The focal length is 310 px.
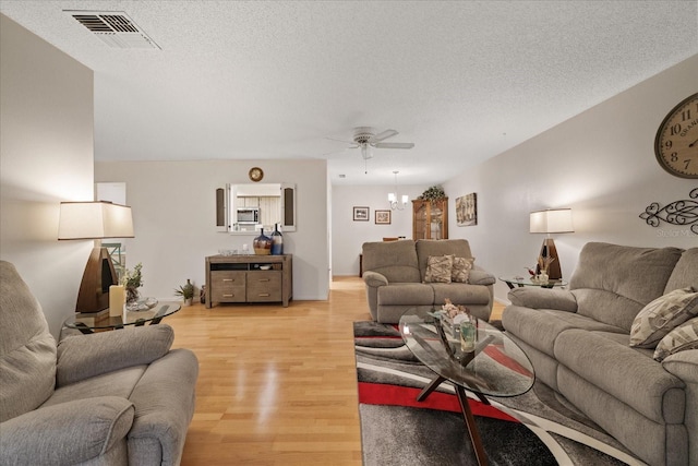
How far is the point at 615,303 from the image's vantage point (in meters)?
2.31

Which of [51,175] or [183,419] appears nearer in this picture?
[183,419]

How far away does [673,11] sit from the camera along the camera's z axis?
1.79m

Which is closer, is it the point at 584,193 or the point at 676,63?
the point at 676,63

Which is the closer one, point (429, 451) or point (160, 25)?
point (429, 451)

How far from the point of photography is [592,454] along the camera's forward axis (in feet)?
5.13

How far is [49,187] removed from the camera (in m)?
2.04

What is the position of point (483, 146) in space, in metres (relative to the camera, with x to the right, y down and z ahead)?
(1.99, -1.27, 4.53)

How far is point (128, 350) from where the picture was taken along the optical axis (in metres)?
1.53

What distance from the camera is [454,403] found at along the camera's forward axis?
6.60ft

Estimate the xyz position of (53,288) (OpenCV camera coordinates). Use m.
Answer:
(-1.98, 0.37, 2.06)

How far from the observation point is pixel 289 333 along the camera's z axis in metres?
3.54

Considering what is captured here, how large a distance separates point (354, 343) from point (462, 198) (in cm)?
444

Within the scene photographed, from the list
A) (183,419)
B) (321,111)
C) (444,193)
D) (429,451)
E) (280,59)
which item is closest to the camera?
(183,419)

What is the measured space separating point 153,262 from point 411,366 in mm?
4665

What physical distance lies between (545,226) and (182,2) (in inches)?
147

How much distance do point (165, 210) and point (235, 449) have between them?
4593 millimetres

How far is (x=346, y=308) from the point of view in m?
4.62

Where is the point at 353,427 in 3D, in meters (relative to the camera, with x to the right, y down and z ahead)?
(0.03, 1.16, 1.84)

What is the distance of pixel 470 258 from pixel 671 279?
90.4 inches

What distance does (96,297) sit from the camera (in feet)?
6.97

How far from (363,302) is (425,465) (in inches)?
137

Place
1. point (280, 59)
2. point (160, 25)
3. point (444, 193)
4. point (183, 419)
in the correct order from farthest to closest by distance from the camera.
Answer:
point (444, 193) > point (280, 59) > point (160, 25) > point (183, 419)
